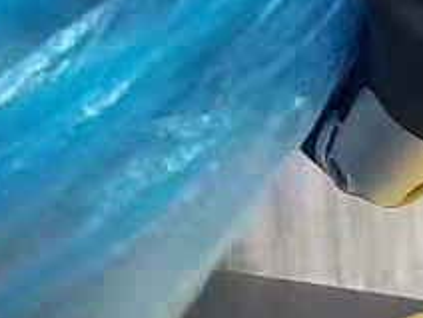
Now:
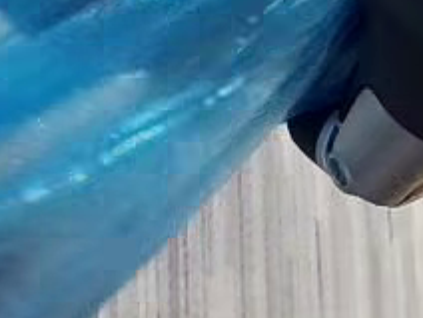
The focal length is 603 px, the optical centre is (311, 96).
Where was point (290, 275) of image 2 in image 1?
hidden
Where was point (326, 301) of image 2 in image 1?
hidden
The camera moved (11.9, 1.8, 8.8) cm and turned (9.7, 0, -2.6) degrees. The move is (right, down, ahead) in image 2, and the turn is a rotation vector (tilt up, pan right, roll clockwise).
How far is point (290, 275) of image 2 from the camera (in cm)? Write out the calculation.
Same point in image 1: hidden, so can't triangulate
Estimated depth ≈ 87.4 cm
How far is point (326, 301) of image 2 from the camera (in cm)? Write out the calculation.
Same point in image 1: hidden, so can't triangulate
Estimated depth ≈ 91.9 cm
